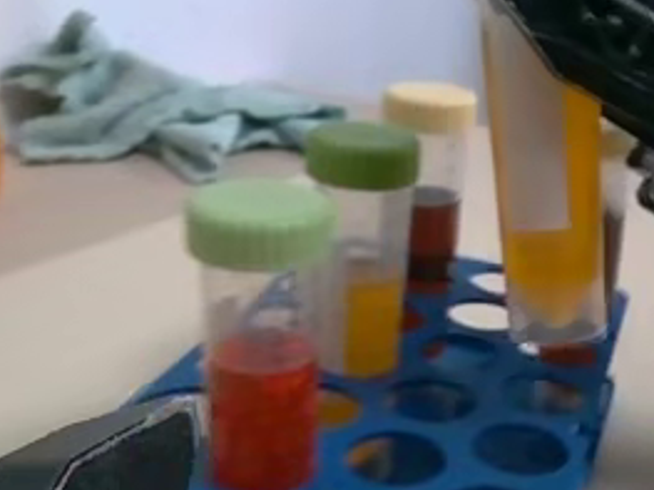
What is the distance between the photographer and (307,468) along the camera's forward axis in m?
0.25

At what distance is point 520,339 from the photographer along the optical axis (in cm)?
28.9

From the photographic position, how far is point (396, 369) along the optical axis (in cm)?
31.3

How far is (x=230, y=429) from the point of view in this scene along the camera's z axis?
0.798 ft

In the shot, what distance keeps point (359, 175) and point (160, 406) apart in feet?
0.63

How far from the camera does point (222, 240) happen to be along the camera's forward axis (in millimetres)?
224

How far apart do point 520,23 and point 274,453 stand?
12.4cm

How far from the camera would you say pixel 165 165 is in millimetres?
690

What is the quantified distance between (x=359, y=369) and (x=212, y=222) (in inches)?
3.92

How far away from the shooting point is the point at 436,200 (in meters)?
0.36

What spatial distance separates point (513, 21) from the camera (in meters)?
0.25

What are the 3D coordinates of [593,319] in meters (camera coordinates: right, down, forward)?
(0.078, 0.022, 0.279)

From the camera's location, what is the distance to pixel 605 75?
24.4 centimetres

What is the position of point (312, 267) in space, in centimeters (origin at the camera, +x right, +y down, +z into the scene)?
(-0.3, 0.6, 22.8)

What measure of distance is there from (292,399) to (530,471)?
7.8cm

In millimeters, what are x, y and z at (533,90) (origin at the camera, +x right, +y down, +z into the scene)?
(54, -40, 254)
